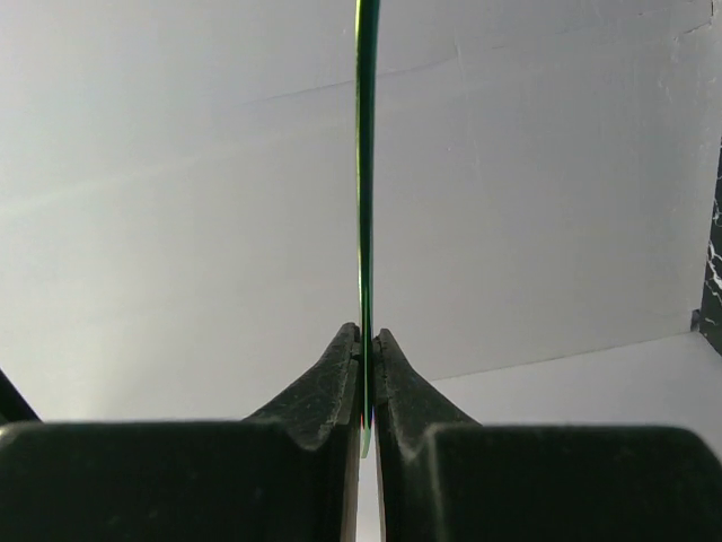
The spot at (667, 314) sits 599 mm from the camera.
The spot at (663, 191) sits 515 mm from the camera.
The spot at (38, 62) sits 484 mm from the camera.
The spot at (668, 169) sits 503 mm from the camera.
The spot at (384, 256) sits 581 mm from the camera.
